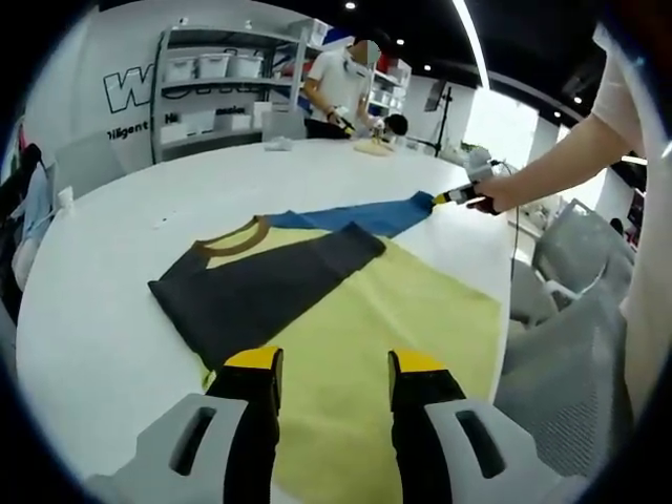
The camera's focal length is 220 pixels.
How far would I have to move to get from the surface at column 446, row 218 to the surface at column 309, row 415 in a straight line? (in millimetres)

about 542 mm

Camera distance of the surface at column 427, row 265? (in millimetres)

about 347 mm

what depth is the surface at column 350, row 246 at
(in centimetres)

about 35 cm

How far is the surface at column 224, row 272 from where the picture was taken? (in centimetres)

about 26 cm

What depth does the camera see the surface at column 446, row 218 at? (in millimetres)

about 536 mm

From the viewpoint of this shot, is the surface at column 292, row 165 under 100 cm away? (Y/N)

Y

